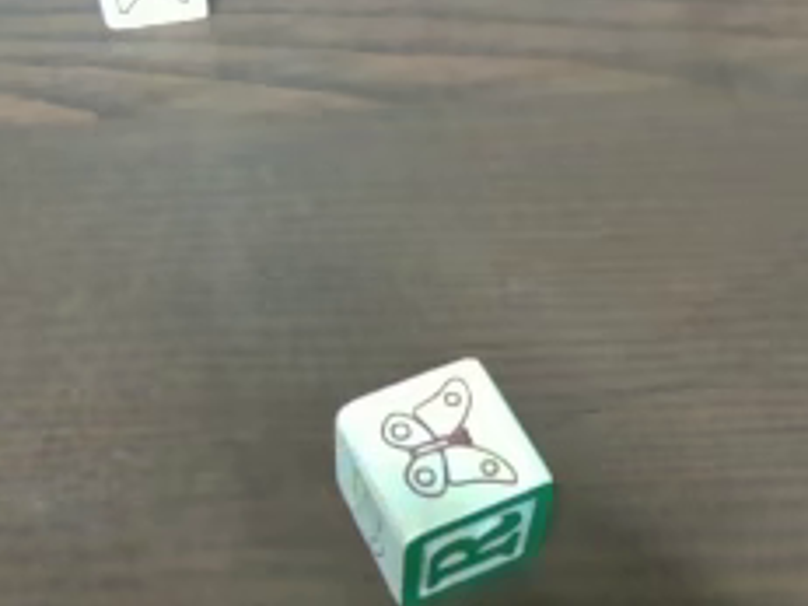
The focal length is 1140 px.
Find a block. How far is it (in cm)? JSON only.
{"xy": [442, 474], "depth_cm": 19.9}
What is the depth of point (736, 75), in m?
0.309
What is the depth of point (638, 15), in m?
0.325
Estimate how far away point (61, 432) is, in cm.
24.0
